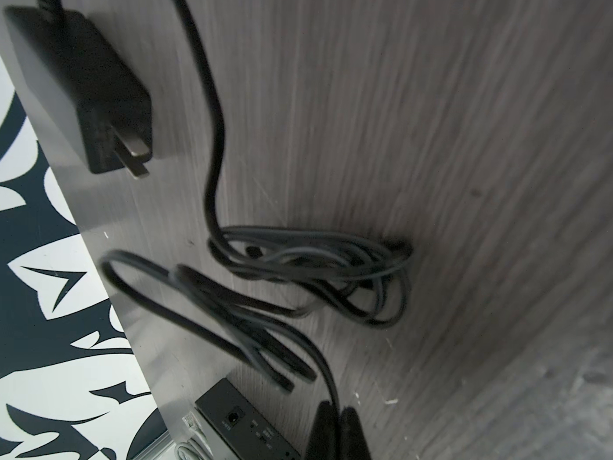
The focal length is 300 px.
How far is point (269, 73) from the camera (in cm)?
7.7
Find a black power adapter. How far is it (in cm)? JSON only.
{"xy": [94, 99], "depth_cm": 10.6}
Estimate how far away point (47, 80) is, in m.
0.109
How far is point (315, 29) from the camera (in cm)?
6.4
